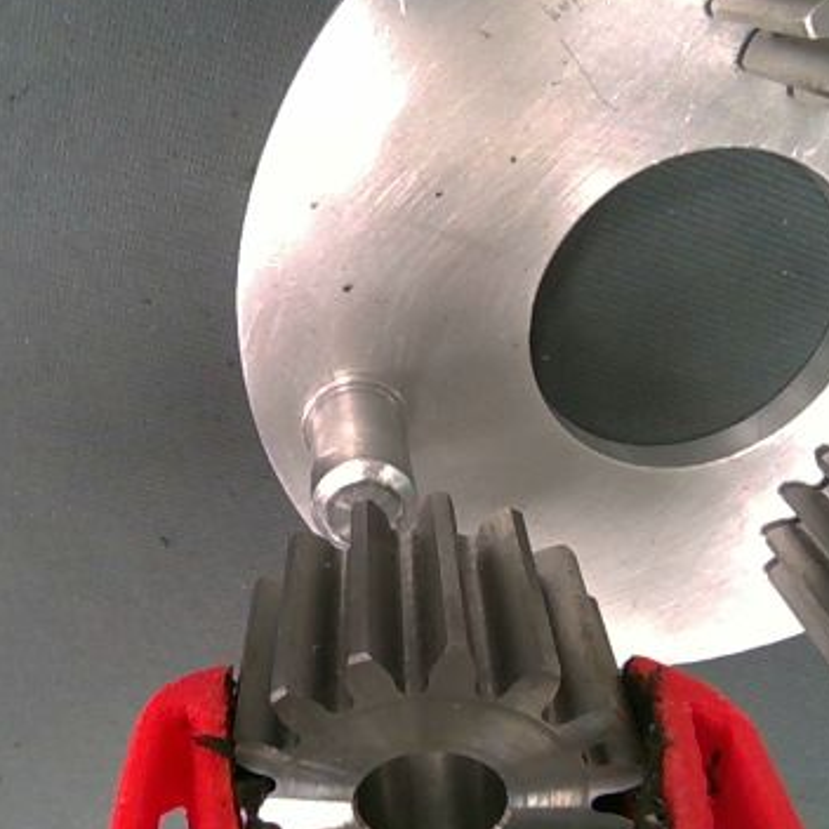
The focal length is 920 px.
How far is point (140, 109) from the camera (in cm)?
12.7
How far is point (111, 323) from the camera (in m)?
0.143
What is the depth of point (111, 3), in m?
0.121
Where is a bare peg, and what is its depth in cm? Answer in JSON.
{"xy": [354, 453], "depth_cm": 12.4}
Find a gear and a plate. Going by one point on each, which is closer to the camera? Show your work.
Gear: pixel (429, 719), depth ~ 8.2 cm
Plate: pixel (505, 175), depth ~ 12.6 cm
Comparison: 8.2 < 12.6
Answer: gear
